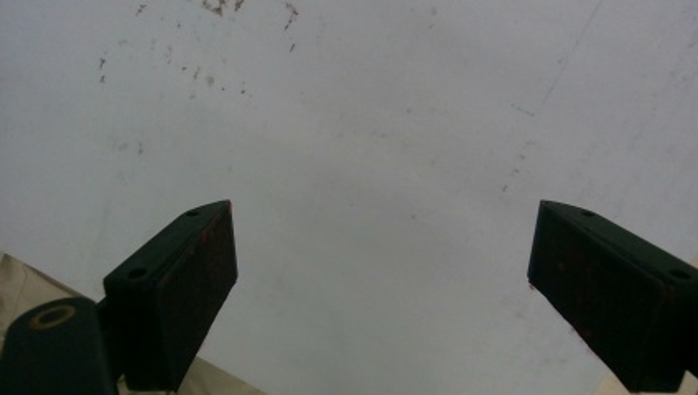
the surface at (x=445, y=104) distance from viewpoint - 223mm
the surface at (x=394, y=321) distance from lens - 249mm
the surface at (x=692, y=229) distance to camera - 212mm
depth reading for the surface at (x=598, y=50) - 206mm
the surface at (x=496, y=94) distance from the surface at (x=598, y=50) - 60mm
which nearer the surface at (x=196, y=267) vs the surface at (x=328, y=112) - the surface at (x=196, y=267)
